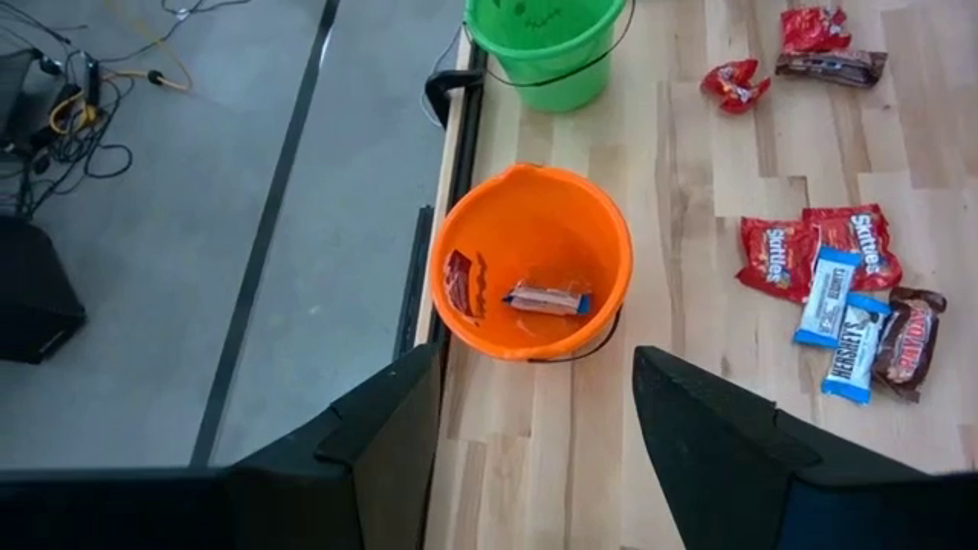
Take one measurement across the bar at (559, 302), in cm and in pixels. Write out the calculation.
Real size ≈ 8.6 cm
Edge pixels: (506, 295), (590, 307)
Size in pixels = √((590 - 506)² + (307 - 295)²) = 85 px
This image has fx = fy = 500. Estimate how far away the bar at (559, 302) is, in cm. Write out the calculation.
Distance from the camera = focal length × real size / size in pixels = 500 × 8.6 / 85 = 50.6 cm
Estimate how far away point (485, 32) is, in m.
0.53
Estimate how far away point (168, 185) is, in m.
2.05
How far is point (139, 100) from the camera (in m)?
2.29
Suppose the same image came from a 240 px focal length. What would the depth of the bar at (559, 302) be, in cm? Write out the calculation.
Distance from the camera = focal length × real size / size in pixels = 240 × 8.6 / 85 = 24.3 cm
